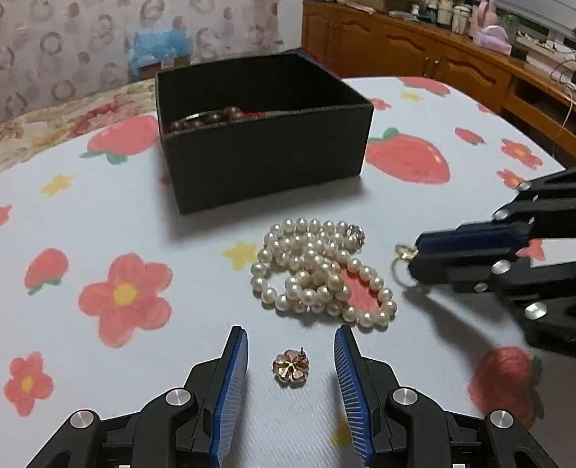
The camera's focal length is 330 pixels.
[request] Which one is closer to the lens, the gold flower earring seen at 291,366 or point 132,14, in this image?
[reply] That would be the gold flower earring seen at 291,366.
[request] Range to the wooden cabinet seen at 452,52?
[reply] That's 44.1 in.
[request] Between point 142,388 and the black open box seen at 261,132, which is at greater depth?
[reply] The black open box seen at 261,132 is farther.
[request] Which one is deeper in the image, point 508,59 or point 276,109?
[reply] The more distant is point 508,59.
[request] Is point 361,35 in excess of 100 in from the lens? (yes/no)
[reply] No.
[request] Quick one: point 505,83 nearer the lens than point 197,101? (yes/no)
[reply] No.
